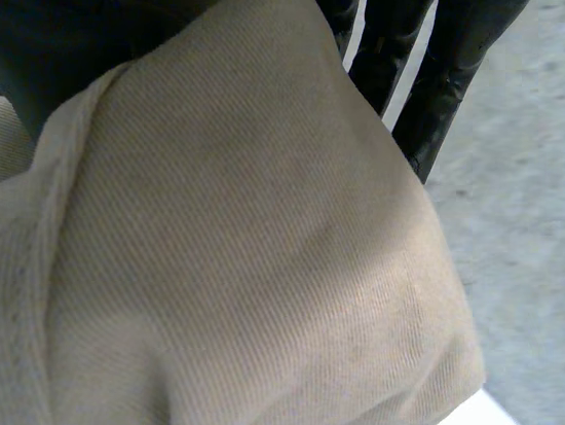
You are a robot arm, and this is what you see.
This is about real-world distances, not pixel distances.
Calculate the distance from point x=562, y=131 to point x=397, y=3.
Measured in 3D, the distance from point x=562, y=131 to point x=397, y=3 is 49.3 cm.
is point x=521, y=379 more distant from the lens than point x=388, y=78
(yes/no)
Yes
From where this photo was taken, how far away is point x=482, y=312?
Seen from the camera, point x=482, y=312 lies at a depth of 51.6 cm.
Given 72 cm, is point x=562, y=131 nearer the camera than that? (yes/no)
Yes
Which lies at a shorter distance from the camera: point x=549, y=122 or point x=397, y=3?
Looking at point x=549, y=122 and point x=397, y=3, the camera sits closer to point x=397, y=3.
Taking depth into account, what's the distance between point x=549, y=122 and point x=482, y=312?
Straight-line distance, point x=549, y=122 to point x=482, y=312: 24.8 cm.
